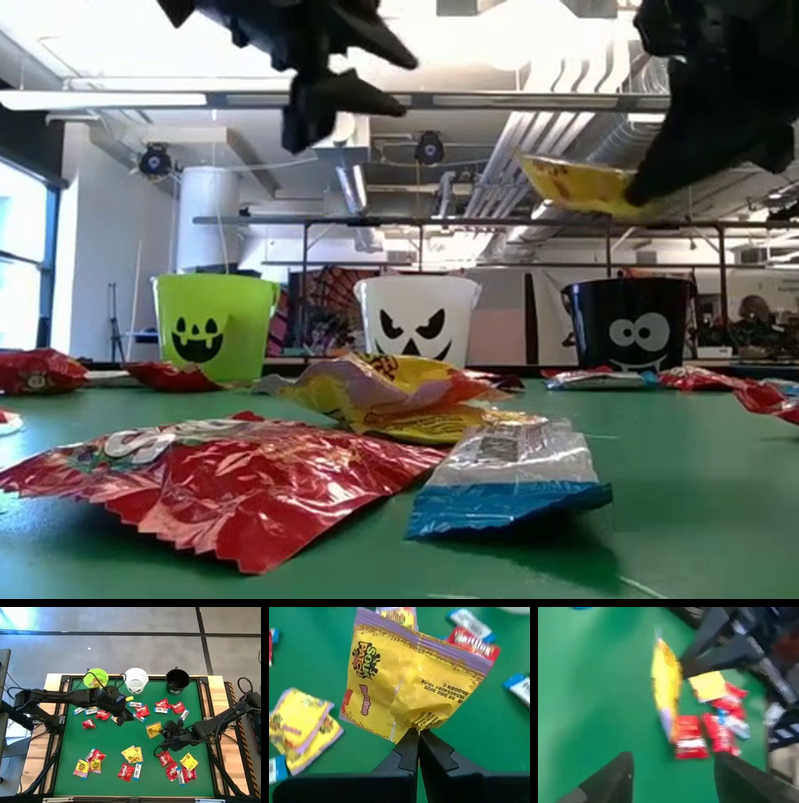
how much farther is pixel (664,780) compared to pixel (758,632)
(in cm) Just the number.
12.0
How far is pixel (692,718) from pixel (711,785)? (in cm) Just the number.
10.8
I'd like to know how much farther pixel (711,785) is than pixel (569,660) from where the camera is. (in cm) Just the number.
6.7
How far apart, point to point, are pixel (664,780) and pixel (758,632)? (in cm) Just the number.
22.3
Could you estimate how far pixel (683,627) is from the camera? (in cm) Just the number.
54.8
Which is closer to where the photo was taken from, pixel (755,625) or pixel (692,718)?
pixel (755,625)
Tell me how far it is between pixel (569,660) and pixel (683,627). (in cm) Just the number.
26.7
